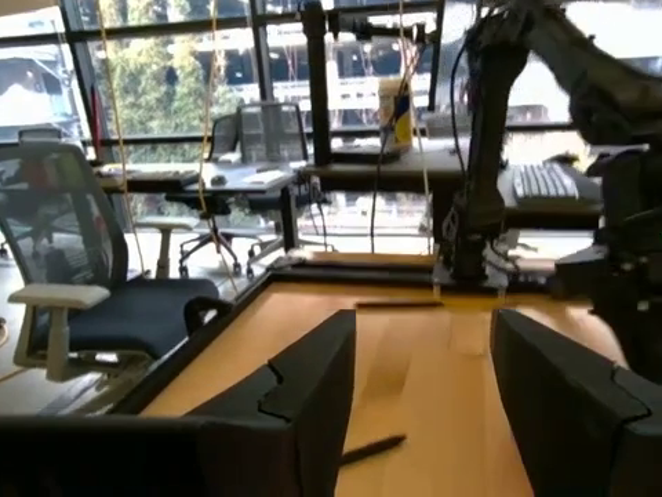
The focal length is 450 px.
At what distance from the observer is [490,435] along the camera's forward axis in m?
0.448

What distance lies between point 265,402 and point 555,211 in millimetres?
1063

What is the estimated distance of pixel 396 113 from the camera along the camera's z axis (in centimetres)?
141.3

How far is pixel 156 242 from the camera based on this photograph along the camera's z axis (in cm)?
227.9

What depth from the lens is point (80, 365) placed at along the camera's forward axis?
5.049 ft

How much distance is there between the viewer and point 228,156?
3.263 metres

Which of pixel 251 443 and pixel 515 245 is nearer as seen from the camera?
pixel 251 443

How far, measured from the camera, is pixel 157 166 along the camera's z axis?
105.37 inches

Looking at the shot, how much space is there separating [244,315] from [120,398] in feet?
0.790

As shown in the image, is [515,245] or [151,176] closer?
[515,245]

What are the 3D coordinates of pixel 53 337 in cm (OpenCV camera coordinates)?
(-85.5, 27.6, 144.8)

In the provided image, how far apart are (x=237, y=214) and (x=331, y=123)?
246.3 centimetres

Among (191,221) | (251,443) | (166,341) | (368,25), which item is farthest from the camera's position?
(191,221)

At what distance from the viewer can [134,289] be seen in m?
1.820

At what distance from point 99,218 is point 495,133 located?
1.667 m

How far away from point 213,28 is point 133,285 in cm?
237.4

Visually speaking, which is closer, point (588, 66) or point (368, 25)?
point (588, 66)

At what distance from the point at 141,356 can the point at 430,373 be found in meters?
1.223

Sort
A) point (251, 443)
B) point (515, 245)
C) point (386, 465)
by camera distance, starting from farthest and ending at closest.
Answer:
point (515, 245) > point (386, 465) > point (251, 443)

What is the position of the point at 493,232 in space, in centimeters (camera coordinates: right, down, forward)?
(26.9, -2.6, 72.0)

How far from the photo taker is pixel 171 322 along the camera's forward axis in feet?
4.999

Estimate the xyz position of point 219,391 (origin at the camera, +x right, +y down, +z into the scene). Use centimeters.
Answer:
(-13.6, 17.7, 56.4)

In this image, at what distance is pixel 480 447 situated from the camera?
434 millimetres
